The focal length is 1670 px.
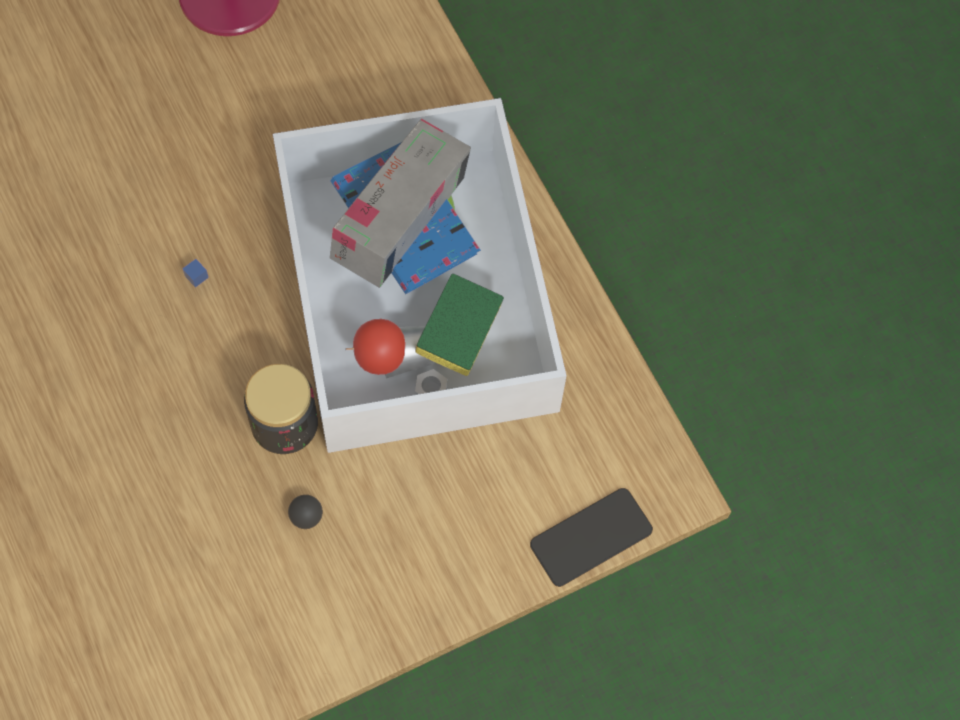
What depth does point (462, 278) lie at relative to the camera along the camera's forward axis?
2.13m

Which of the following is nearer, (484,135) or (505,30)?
(484,135)

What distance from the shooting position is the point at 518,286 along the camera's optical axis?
221.0cm

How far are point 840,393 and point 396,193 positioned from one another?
4.388 feet

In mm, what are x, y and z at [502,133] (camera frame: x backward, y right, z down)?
(-2166, 29, -293)

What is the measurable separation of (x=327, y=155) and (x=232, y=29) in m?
0.27

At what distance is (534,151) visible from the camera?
10.881 feet

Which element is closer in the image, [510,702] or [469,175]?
[469,175]

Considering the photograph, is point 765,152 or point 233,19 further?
point 765,152

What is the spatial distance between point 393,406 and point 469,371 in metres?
0.12

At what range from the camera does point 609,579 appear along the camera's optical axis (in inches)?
117.15

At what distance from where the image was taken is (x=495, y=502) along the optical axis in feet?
6.87

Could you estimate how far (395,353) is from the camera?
2.04 m

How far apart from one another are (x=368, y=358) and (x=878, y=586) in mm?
1334

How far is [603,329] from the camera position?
219.2 cm

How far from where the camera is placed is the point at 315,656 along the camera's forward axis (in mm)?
2012

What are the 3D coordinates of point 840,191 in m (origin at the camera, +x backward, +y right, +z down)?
(-3.299, 0.711, -0.332)
